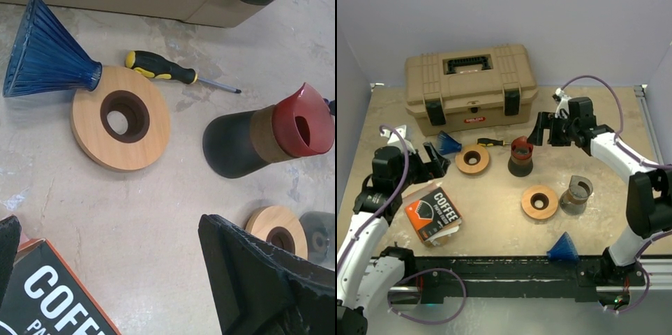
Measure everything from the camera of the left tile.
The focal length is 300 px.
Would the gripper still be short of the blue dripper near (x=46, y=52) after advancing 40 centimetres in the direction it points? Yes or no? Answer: No
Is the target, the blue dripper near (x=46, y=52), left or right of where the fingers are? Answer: left
